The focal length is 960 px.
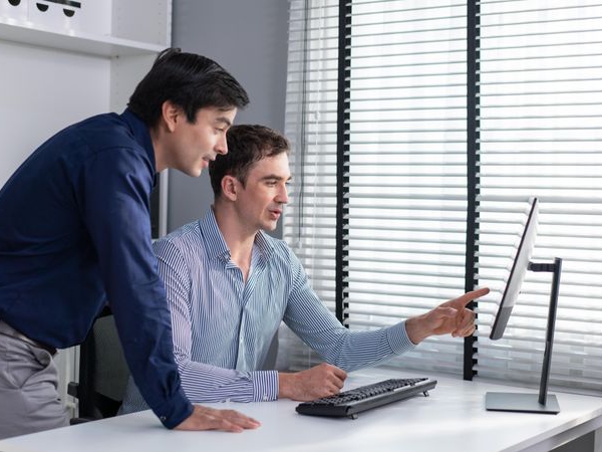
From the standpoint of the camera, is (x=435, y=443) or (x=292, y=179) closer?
(x=435, y=443)

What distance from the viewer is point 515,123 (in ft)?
9.97

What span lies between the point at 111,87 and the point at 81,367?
1.78 meters

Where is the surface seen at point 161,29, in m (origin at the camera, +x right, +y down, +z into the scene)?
(-0.55, -0.77, 3.80)

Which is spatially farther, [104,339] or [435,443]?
[104,339]

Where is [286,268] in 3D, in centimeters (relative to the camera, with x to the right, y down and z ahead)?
(-4, 12, 267)

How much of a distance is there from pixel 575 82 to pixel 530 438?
133cm

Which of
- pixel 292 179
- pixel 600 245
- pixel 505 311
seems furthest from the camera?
pixel 292 179

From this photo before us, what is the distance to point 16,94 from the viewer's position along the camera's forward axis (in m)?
3.64

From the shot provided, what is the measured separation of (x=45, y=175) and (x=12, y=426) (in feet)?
1.75

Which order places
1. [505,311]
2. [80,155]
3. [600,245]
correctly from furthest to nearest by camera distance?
[600,245]
[505,311]
[80,155]

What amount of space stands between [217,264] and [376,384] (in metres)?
0.51

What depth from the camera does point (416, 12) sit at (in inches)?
129

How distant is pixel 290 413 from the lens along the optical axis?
2135 millimetres

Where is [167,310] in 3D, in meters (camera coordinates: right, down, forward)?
(-0.26, 0.16, 1.87)

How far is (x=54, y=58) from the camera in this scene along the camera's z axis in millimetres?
3754

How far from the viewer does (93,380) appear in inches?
96.2

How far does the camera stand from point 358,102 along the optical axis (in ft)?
11.1

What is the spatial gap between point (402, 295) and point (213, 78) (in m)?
1.41

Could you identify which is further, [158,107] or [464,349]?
[464,349]

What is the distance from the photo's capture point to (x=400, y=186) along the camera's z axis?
326 cm

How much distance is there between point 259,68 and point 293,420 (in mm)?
1893

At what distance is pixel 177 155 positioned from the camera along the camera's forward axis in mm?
2080
